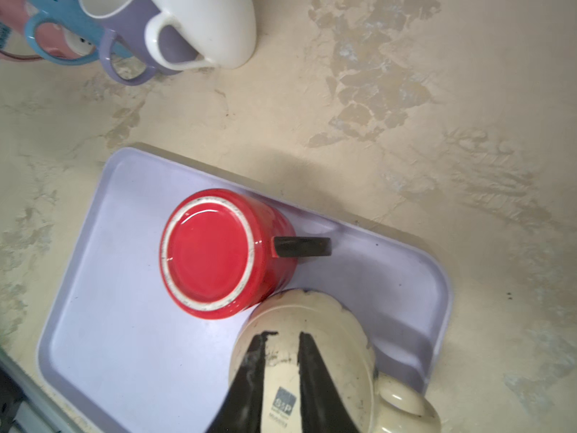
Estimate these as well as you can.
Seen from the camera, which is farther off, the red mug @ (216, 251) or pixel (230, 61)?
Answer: pixel (230, 61)
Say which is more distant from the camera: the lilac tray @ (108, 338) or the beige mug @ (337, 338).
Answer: lilac tray
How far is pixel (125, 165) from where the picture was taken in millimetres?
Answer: 294
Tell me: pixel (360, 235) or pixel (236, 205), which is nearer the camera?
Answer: pixel (236, 205)
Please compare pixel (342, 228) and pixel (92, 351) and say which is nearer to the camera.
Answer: pixel (342, 228)
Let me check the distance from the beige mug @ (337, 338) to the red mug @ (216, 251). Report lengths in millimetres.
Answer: 89
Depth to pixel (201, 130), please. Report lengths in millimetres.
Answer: 278
